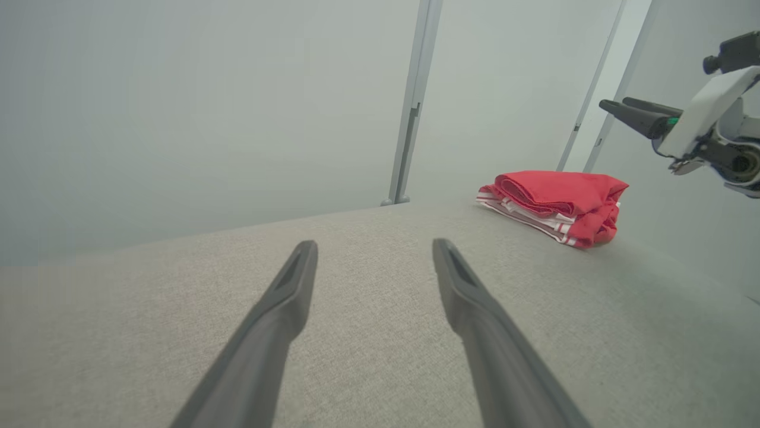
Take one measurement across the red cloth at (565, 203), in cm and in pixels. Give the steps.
Physical span ≈ 22.0 cm
Edge pixels: (490, 184), (617, 217)
Span in pixels = sqrt((617 - 490)^2 + (217 - 184)^2) = 131 px
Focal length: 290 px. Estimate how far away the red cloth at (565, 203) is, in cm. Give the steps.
Depth = focal length * physical span / span in pixels = 290 * 22.0 / 131 = 48.7 cm
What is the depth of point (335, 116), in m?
0.681
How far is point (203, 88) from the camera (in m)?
0.521
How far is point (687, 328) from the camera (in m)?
0.279
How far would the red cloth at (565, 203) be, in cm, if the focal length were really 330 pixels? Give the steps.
Depth = focal length * physical span / span in pixels = 330 * 22.0 / 131 = 55.4 cm
